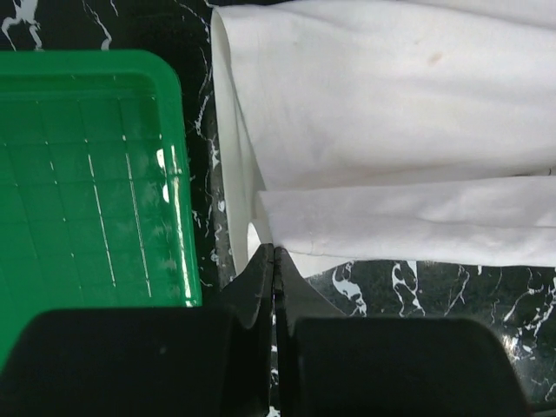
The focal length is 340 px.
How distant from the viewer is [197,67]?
0.230 metres

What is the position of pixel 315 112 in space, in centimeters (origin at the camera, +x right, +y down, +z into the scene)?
(2.6, -7.2, 24.5)

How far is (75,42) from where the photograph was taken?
0.215 metres

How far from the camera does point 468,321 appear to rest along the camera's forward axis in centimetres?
3.5

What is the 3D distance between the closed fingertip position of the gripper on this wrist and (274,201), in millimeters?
33

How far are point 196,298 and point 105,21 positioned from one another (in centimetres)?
18.6

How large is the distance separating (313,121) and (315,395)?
232mm

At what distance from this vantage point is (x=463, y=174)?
0.887ft

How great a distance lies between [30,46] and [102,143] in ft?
0.230

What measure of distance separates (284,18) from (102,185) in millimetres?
171

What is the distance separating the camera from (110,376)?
0.031 m

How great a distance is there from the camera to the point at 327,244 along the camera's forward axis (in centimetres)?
16.6

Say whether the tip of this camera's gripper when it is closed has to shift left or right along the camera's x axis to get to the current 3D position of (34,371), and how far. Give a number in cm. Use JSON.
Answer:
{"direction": "left", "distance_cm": 2.1}

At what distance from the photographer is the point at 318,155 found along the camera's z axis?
9.90 inches

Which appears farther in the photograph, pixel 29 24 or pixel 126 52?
pixel 29 24

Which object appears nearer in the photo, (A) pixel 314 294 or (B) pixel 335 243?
(A) pixel 314 294

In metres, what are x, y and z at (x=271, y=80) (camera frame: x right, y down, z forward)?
(-0.005, -0.092, 0.237)

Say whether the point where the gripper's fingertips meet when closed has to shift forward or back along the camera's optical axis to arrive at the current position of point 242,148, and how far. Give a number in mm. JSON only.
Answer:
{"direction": "forward", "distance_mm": 96}

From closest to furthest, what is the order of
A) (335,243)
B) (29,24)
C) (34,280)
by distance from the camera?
(335,243) < (29,24) < (34,280)

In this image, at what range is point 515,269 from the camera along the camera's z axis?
0.320 metres

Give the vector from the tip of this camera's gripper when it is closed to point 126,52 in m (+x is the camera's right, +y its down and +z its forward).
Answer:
(-0.075, -0.099, 0.018)

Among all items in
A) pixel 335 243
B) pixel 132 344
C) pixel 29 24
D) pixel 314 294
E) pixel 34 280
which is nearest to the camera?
pixel 132 344

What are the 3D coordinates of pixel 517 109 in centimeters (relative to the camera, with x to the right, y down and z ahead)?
(19.1, -8.2, 26.9)

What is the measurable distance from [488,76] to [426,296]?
0.194 m

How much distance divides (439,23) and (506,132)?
10.5cm

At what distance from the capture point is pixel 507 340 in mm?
346

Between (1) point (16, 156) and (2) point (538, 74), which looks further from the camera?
(2) point (538, 74)
